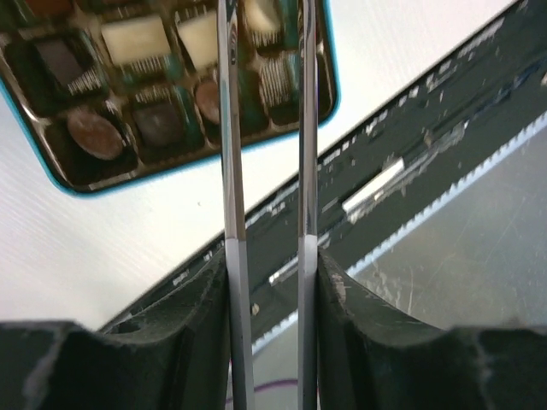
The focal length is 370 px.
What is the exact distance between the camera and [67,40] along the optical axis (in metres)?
0.211

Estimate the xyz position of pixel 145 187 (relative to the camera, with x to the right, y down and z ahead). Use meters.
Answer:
(-0.099, -0.013, 0.286)

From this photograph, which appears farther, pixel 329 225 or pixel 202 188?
pixel 329 225

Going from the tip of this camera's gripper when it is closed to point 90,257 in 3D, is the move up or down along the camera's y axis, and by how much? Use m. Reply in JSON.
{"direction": "down", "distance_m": 0.023}

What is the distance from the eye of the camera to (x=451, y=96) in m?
0.328

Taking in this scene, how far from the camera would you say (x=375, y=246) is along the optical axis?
1.227 feet

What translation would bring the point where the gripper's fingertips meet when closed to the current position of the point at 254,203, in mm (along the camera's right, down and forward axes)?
(-16, -20, 171)

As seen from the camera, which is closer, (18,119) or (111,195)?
(18,119)

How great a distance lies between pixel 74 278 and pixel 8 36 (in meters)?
0.188

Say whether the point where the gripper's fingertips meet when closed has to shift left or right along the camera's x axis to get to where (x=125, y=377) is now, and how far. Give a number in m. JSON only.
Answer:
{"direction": "left", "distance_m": 0.018}

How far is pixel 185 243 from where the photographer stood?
12.45 inches

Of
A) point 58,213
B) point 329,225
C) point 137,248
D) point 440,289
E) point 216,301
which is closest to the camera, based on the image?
point 216,301

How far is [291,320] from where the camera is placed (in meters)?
0.385

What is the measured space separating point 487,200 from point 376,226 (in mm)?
134

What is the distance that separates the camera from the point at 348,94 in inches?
11.88

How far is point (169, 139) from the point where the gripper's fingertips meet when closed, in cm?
14.1

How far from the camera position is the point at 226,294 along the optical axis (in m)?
0.108

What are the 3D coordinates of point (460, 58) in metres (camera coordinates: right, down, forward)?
(0.161, -0.127, 0.315)

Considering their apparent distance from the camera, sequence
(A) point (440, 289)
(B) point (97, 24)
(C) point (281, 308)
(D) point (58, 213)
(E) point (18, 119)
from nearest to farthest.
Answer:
1. (E) point (18, 119)
2. (B) point (97, 24)
3. (D) point (58, 213)
4. (C) point (281, 308)
5. (A) point (440, 289)

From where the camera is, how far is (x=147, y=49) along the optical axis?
0.229 meters

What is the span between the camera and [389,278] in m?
0.399

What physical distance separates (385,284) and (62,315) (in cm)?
31.3

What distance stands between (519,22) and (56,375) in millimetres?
406

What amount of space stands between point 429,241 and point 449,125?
0.411 ft

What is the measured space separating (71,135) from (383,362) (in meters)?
0.245

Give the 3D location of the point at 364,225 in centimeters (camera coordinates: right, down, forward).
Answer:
(8.9, 2.0, 35.9)

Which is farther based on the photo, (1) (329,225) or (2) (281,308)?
(2) (281,308)
